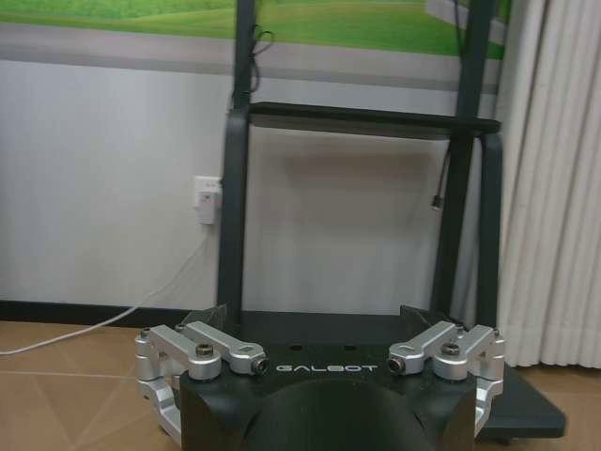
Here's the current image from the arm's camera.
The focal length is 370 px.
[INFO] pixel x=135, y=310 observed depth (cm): 102.6
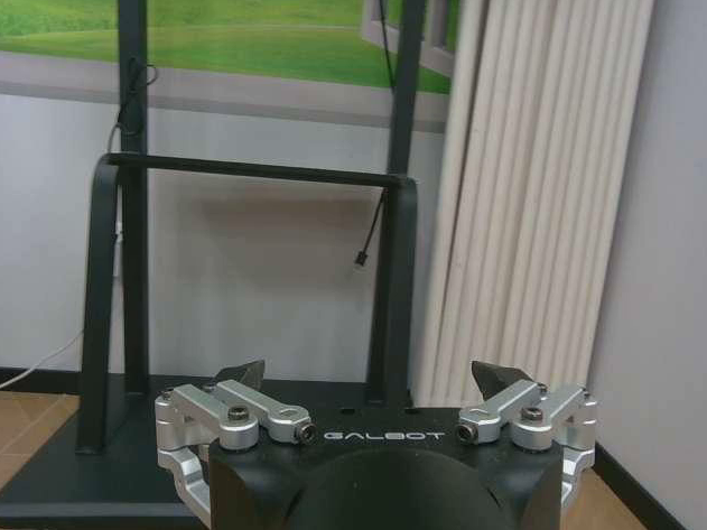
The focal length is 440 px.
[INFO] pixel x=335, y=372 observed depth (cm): 109.8
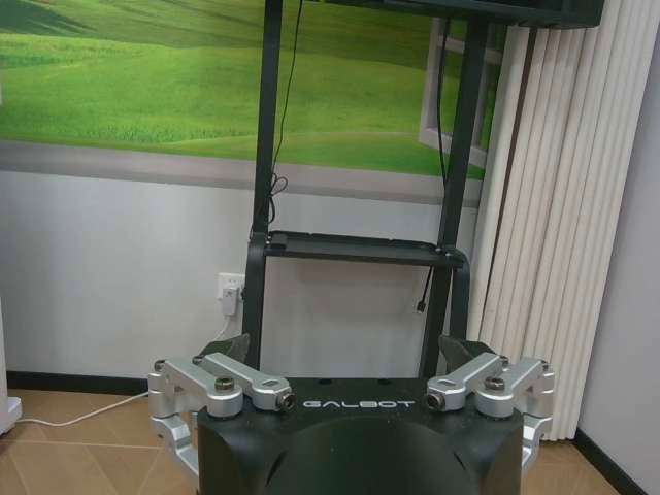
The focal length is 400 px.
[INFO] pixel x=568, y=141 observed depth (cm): 104.8
